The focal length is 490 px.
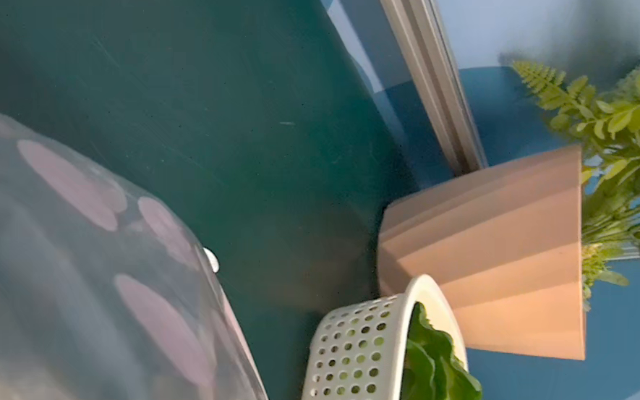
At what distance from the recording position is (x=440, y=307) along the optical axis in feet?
1.456

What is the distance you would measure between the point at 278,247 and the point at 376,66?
0.244 meters

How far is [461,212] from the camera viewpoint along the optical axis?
509mm

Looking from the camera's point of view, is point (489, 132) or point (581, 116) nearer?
point (581, 116)

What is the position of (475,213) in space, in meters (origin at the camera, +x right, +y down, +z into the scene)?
(0.136, 0.018, 0.501)

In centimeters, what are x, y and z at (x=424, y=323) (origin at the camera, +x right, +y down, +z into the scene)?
(7.7, 9.2, 38.9)

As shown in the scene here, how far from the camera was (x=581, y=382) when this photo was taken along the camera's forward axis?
0.749 m

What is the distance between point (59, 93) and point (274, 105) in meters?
0.192

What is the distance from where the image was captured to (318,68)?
46.5cm

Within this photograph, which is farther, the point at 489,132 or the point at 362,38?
the point at 489,132

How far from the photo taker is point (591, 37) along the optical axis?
0.518 meters

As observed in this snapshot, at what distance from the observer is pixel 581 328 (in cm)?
46.4

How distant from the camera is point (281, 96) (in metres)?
0.399

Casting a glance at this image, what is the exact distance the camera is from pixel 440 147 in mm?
572

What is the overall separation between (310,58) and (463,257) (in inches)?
8.58

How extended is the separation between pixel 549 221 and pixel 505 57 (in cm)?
15.6

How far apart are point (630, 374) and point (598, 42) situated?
0.444 m

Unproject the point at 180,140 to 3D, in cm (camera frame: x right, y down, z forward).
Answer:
(-8.3, -3.1, 28.4)

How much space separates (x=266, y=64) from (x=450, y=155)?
10.67 inches

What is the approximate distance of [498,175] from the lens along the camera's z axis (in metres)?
0.515
